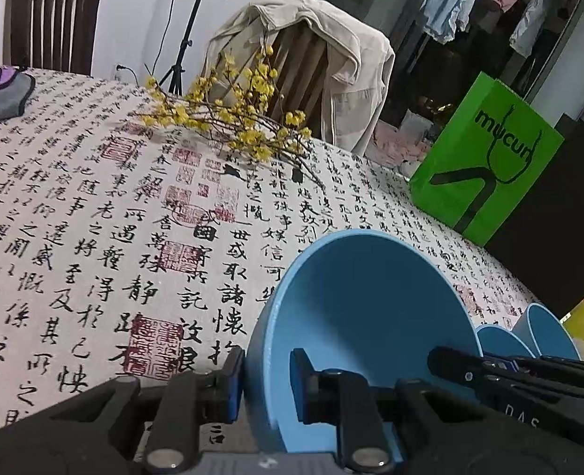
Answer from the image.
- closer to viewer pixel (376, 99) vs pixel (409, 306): pixel (409, 306)
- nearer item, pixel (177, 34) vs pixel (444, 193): pixel (444, 193)
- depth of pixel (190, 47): 144.9cm
